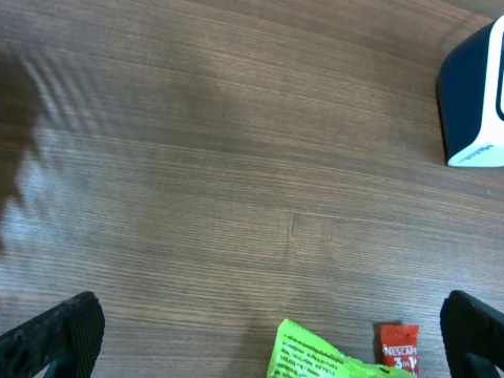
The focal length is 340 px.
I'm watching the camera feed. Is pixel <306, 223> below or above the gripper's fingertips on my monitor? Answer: above
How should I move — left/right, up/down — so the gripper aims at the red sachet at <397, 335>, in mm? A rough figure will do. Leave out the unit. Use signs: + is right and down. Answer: (105, 167)
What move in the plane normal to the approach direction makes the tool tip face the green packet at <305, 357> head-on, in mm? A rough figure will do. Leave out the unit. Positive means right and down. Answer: (23, 145)
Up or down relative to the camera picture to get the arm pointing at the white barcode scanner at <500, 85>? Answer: up
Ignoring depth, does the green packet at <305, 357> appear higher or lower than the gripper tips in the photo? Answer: lower
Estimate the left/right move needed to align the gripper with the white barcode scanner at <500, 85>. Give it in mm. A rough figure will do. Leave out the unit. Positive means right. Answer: 195
